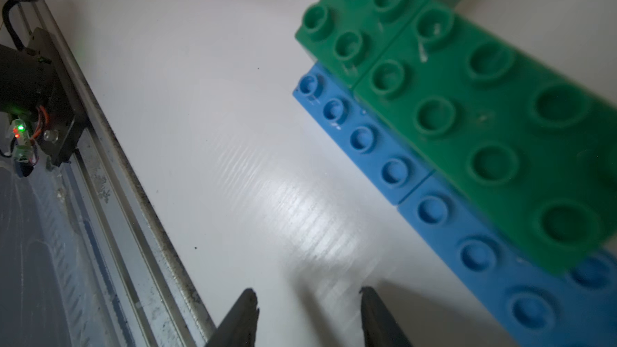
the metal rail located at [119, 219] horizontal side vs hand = Left.
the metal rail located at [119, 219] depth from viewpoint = 18 cm.
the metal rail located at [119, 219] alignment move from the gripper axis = 15 cm left, 3 cm down.
